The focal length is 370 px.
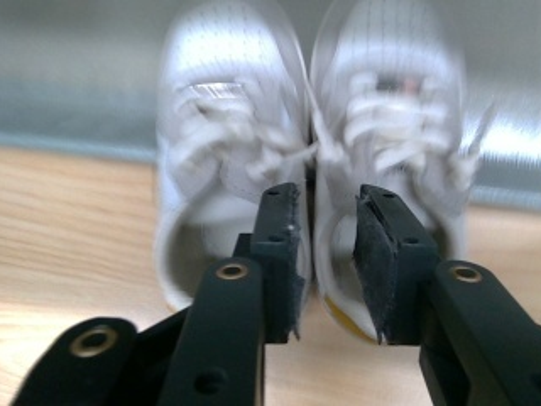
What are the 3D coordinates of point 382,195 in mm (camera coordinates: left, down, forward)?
(-29, -2, 94)

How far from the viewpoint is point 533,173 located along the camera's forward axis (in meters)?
0.190

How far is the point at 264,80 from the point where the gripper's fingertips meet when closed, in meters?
0.072

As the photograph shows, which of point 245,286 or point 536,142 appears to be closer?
point 245,286

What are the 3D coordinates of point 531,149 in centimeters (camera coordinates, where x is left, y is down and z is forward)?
(-14.5, -3.0, 19.4)

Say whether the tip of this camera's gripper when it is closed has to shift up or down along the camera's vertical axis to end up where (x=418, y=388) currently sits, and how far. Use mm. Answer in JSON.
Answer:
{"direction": "down", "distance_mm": 87}

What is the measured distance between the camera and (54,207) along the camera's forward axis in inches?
8.56

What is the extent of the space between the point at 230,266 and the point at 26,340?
0.625ft

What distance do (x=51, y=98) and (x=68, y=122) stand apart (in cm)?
2.1

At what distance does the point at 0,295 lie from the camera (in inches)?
8.34

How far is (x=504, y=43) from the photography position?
0.673 feet

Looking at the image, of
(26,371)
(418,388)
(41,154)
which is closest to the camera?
(418,388)

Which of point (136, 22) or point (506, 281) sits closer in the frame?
point (506, 281)

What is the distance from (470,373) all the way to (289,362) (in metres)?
0.151

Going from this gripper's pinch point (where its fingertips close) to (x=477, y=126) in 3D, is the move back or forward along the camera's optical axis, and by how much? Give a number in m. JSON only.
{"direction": "forward", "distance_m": 0.087}

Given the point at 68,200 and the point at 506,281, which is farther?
the point at 68,200

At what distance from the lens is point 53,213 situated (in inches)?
8.54

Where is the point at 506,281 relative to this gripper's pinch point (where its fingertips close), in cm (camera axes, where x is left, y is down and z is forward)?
(-10.7, 3.5, 7.3)

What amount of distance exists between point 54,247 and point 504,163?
0.834 feet

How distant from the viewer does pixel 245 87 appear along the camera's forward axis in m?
0.148

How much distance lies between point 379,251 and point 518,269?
150 millimetres

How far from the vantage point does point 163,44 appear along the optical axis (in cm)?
22.7

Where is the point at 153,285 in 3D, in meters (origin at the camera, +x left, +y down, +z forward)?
(0.063, 0.044, 0.204)

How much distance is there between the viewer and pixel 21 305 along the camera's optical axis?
0.209m

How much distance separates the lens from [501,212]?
7.49 inches

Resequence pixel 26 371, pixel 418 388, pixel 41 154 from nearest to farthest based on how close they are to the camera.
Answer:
pixel 418 388, pixel 26 371, pixel 41 154

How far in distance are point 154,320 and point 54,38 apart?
0.182 m
